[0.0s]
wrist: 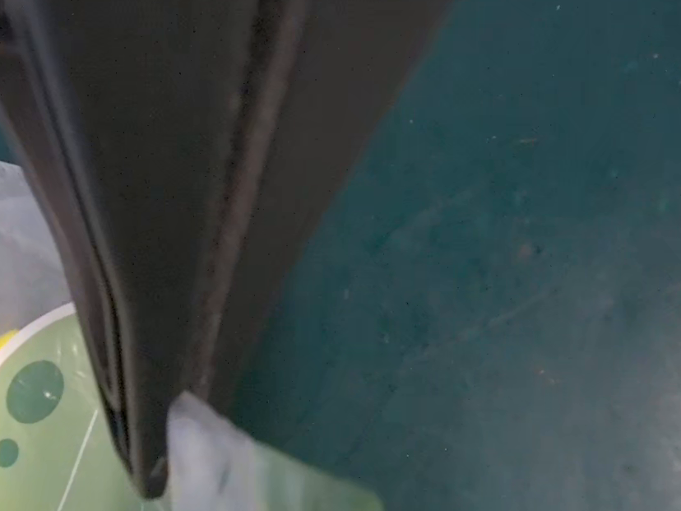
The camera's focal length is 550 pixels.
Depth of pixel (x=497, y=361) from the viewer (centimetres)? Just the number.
16.3
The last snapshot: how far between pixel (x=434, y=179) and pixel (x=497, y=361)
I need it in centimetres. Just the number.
5.3
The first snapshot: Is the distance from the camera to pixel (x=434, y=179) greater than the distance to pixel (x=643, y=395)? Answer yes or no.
Yes
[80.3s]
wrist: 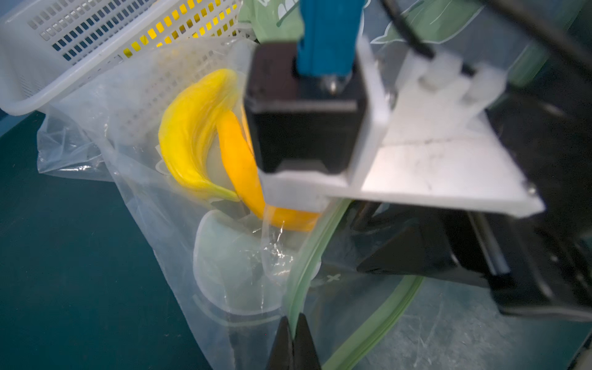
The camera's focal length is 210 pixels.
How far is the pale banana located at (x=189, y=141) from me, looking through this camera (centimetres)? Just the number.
18.3
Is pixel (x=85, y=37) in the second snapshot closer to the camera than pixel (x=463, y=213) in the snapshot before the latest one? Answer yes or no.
No
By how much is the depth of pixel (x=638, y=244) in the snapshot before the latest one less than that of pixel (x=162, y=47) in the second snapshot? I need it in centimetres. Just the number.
7.9
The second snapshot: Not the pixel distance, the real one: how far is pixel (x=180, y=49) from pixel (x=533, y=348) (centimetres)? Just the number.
40.4
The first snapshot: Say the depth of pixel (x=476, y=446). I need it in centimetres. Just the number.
15.9
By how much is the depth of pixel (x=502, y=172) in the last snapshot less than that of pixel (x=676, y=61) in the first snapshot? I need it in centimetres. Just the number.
11.1
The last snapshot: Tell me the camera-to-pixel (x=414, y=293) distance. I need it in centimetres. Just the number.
14.7
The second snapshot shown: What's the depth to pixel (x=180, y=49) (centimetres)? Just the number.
24.7
